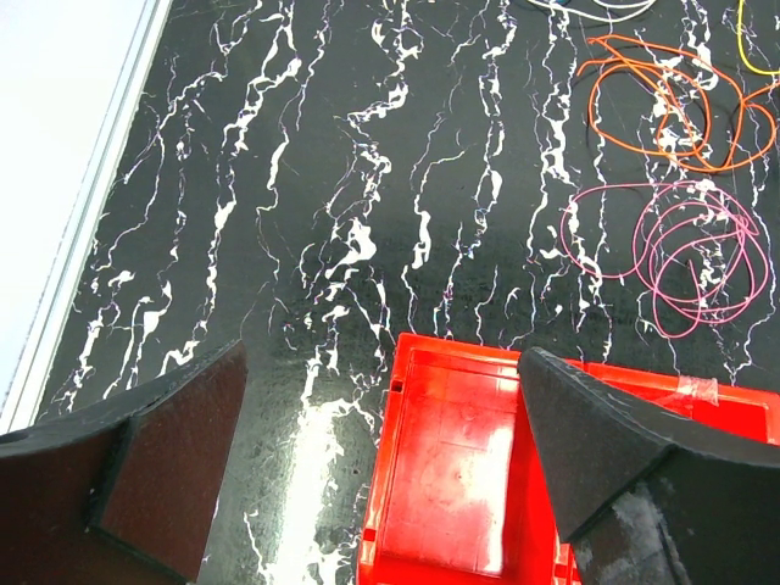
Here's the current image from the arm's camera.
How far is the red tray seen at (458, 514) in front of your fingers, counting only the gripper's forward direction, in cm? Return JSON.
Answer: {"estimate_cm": 2.3}
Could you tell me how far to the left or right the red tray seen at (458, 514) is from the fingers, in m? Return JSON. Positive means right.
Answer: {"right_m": 0.052}
